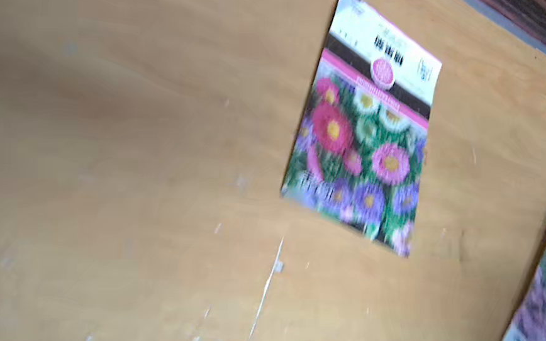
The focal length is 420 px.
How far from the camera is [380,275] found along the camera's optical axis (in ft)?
0.968

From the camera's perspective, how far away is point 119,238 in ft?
0.755

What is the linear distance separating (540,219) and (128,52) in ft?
1.278

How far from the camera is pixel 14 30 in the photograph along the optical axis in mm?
231

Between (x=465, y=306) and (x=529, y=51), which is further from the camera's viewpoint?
(x=529, y=51)

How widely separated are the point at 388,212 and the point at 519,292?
0.514ft

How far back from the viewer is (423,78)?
0.360 m

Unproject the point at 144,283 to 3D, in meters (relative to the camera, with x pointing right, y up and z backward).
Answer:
(-0.065, -0.055, -0.230)

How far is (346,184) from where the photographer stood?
300mm

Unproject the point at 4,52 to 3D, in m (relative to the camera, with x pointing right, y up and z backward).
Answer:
(-0.134, 0.056, -0.227)

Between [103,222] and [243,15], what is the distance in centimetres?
15.7

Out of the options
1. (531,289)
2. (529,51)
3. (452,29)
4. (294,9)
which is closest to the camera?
(294,9)

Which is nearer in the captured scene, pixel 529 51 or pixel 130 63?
pixel 130 63

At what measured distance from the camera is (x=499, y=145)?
0.390m

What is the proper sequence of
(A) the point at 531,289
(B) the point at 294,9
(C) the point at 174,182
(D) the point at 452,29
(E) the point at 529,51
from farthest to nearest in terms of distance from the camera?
(E) the point at 529,51, (D) the point at 452,29, (A) the point at 531,289, (B) the point at 294,9, (C) the point at 174,182

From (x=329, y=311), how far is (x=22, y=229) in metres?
0.175

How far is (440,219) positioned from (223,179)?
184 millimetres

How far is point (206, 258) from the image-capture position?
247 millimetres

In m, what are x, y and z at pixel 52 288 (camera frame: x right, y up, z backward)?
(-0.103, -0.052, -0.213)

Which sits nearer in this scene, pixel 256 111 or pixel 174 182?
pixel 174 182

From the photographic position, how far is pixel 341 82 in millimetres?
318

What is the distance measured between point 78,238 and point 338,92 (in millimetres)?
193

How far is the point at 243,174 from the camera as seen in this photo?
267 mm
